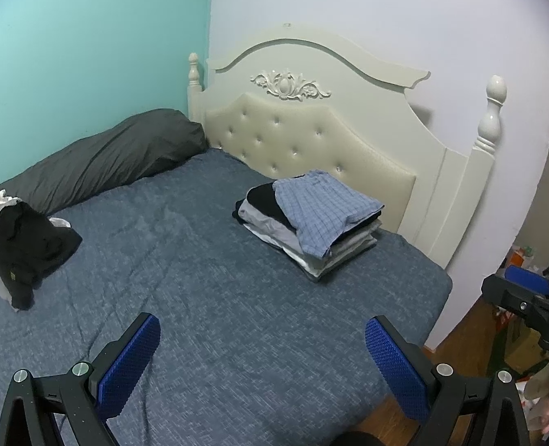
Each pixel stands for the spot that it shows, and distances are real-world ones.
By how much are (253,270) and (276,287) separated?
7.9 cm

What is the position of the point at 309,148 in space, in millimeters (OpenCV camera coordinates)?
(124, -263, 848)

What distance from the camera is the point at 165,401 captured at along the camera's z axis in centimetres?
32.1

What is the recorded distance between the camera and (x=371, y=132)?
2.224 ft

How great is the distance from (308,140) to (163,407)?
2.820 ft

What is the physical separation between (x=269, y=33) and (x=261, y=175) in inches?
23.89

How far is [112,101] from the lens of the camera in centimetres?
97.7

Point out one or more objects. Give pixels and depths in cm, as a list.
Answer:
- cream tufted headboard (302, 134): 84.9 cm
- long dark grey pillow (78, 171): 79.0 cm

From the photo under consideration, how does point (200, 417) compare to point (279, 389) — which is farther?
point (279, 389)

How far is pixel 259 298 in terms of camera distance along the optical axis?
539mm

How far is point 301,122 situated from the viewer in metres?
0.834

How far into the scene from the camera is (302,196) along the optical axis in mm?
616

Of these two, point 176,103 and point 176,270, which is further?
point 176,103

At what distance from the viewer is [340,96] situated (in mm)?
696

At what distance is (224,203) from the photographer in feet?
2.888

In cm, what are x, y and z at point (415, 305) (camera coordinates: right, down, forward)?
(33.9, 18.9, 50.5)

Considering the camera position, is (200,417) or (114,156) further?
(114,156)

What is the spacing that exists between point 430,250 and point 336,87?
1.906 feet
